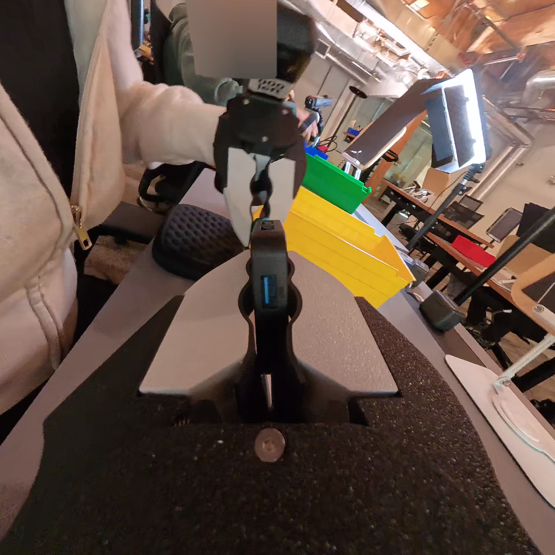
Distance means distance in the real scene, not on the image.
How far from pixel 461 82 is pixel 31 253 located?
106.2cm

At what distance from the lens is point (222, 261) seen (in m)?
0.35

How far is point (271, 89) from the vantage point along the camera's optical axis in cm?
23.2

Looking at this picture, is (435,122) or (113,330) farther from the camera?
(435,122)

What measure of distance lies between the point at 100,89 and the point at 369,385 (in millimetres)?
280

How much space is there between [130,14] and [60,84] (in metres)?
0.68

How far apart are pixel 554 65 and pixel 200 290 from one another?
20.413ft

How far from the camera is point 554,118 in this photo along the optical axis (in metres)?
3.99

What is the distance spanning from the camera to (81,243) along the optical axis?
0.23m

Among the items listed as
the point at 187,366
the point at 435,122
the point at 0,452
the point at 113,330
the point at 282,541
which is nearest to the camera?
the point at 282,541

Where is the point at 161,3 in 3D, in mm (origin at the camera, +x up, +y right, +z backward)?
(4601, -1953, -4078)

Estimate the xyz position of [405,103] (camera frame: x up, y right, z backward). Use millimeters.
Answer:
(802, 584, -1146)

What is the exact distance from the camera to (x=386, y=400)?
6.4 centimetres

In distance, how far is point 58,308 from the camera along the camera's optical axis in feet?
0.70

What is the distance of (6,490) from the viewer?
5.29 inches

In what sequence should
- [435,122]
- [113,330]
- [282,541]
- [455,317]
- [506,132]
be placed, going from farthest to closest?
1. [506,132]
2. [435,122]
3. [455,317]
4. [113,330]
5. [282,541]

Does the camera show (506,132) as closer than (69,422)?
No

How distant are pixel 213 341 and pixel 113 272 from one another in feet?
4.23

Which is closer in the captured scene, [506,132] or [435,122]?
[435,122]

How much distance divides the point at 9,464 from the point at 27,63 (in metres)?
0.24

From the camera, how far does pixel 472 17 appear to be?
3.79 meters

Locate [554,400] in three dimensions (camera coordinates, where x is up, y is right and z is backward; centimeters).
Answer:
(-114.9, 260.0, -246.1)

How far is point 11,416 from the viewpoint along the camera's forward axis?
0.21 m
